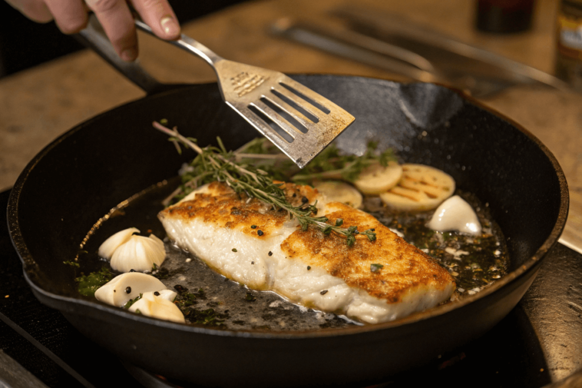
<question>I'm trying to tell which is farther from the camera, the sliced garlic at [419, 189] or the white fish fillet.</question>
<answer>The sliced garlic.</answer>
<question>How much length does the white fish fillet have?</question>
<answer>~0.147 m.</answer>
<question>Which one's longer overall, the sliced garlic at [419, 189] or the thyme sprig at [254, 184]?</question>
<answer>The thyme sprig.</answer>
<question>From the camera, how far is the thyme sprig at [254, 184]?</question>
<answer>~0.424 m.</answer>
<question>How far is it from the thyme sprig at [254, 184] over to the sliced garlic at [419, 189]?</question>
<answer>~0.098 m.</answer>
